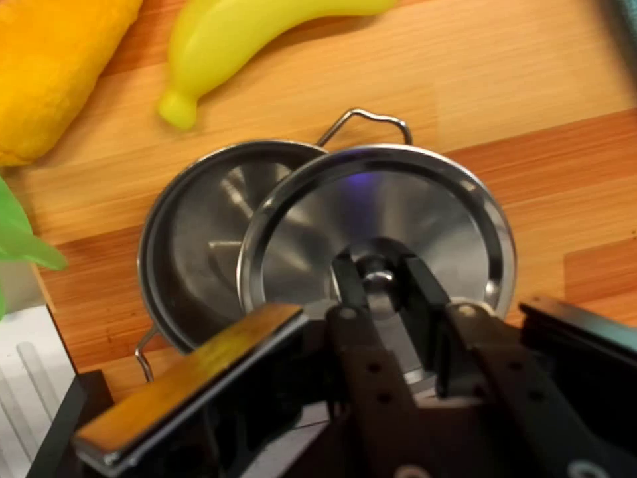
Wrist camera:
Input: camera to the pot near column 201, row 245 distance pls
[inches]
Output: 8.0
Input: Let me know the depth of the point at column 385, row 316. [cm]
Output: 16.2
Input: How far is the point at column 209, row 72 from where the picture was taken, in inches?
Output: 6.7
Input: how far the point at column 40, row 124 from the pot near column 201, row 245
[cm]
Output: 7.4
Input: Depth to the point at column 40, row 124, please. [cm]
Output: 16.4
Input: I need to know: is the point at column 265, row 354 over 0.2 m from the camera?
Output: no
